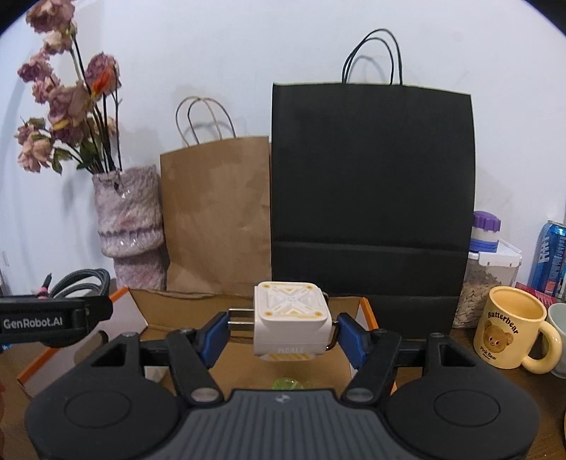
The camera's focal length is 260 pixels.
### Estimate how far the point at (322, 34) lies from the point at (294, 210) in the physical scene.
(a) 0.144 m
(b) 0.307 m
(b)

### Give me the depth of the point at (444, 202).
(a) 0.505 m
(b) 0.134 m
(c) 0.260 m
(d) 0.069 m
(c)

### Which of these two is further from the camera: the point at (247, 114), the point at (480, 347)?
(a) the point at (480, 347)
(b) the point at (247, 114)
(b)

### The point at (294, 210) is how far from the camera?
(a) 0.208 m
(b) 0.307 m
(b)

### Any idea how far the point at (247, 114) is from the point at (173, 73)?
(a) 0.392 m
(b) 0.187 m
(b)

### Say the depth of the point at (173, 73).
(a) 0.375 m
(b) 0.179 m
(a)

